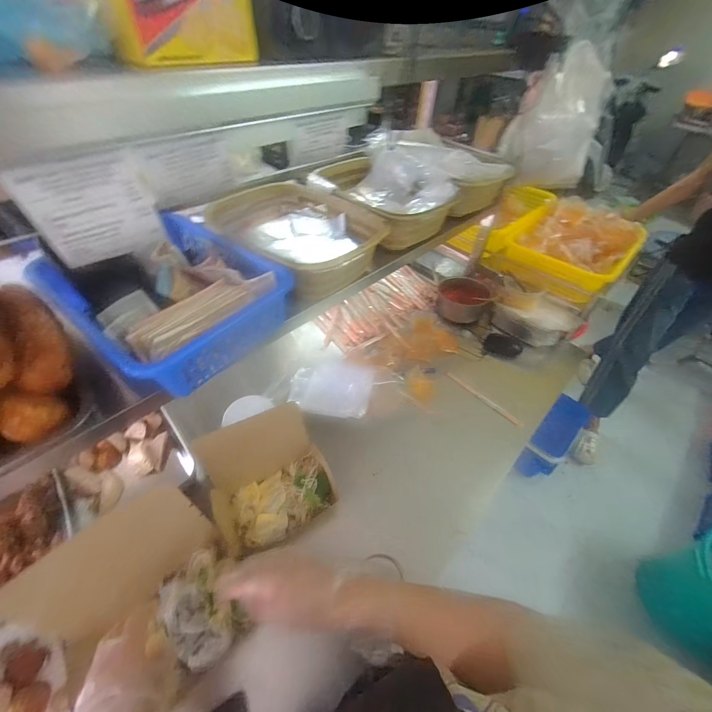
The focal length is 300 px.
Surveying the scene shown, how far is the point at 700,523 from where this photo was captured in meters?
1.159

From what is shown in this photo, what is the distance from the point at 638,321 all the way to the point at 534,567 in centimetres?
100.6

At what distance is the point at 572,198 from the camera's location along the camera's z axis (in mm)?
958

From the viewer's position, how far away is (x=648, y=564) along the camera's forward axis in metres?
1.142

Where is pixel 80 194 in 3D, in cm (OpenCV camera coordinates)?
(-20.6, -12.1, 22.7)

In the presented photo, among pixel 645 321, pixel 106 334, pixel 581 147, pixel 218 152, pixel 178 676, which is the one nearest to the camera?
pixel 218 152

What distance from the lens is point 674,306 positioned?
40.81 inches

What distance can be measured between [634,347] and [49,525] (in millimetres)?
1693

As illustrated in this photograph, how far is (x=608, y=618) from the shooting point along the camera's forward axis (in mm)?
1094

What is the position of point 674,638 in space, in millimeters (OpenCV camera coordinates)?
(1070, 948, 1016)

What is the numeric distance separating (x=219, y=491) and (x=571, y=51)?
3.460ft

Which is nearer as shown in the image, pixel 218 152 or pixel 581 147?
pixel 218 152

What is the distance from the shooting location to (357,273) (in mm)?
549

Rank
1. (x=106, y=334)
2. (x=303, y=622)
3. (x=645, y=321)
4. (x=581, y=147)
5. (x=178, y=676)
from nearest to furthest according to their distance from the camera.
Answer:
(x=303, y=622), (x=106, y=334), (x=178, y=676), (x=581, y=147), (x=645, y=321)

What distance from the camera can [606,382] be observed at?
4.059 feet

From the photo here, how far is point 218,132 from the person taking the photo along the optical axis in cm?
26.4

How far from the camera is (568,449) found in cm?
118.1

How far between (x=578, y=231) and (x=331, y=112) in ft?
3.052

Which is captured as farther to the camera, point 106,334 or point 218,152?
point 106,334

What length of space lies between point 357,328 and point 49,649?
776 mm

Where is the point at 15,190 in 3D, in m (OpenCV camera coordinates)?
(-0.227, -0.110, 0.202)

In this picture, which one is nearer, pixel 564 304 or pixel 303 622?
pixel 303 622

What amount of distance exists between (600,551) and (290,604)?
55.43 inches
